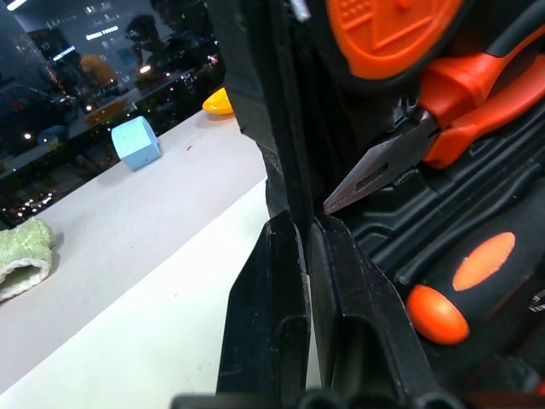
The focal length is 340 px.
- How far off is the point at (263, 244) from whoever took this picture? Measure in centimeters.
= 8.0
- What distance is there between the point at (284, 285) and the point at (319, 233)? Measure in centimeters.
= 2.1
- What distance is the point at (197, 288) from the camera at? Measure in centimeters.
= 20.5
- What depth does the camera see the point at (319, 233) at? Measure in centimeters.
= 8.2
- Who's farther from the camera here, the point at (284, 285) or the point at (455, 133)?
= point at (455, 133)
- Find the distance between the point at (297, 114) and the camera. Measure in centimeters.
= 7.5
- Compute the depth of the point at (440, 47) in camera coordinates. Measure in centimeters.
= 9.9
